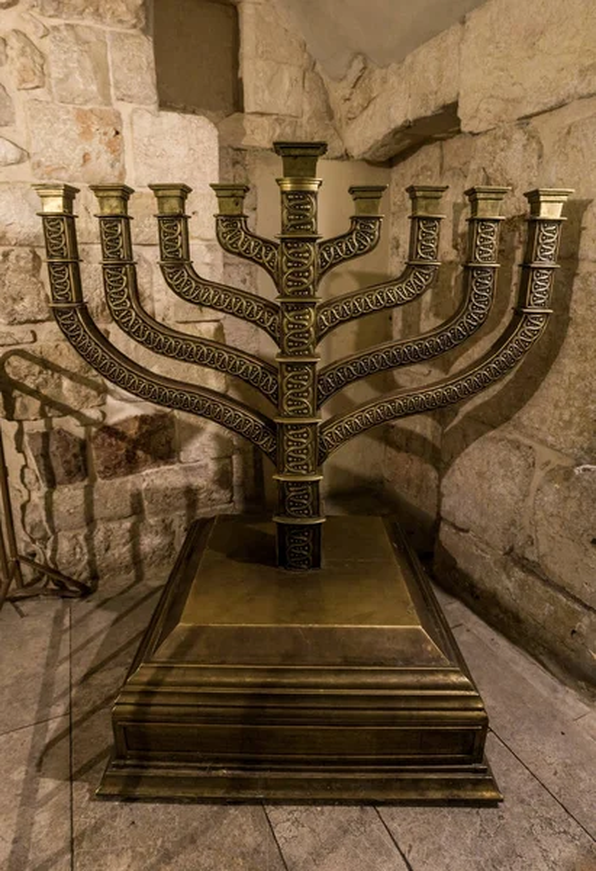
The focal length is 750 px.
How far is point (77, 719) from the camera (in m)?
2.273
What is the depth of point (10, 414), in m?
2.851
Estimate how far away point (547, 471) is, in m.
2.545
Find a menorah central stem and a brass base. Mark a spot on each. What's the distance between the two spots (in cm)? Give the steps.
Menorah central stem: pixel (298, 365), depth ≈ 221.6 cm
Brass base: pixel (298, 677), depth ≈ 199.3 cm
Difference in the image plane ≈ 84.5 cm
Depth difference = 221.6 − 199.3 = 22.3 cm
Total distance = √(difference in the image plane² + depth difference²) = √(84.5² + 22.3²) = 87.4 cm
